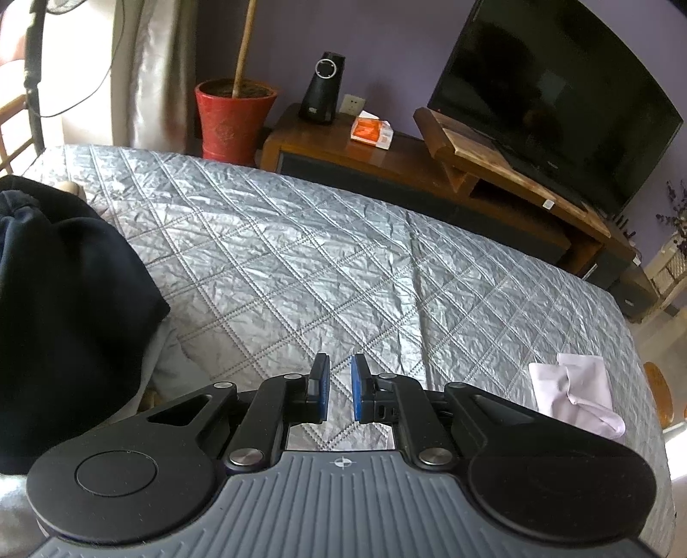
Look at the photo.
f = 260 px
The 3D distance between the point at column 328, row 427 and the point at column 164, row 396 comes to 4.8 inches.
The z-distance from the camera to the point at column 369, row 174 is 24.9 inches.
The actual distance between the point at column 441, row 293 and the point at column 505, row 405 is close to 9.8 inches.
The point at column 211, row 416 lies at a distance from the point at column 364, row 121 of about 30.3 inches.
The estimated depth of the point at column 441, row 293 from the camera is 12.3 inches.
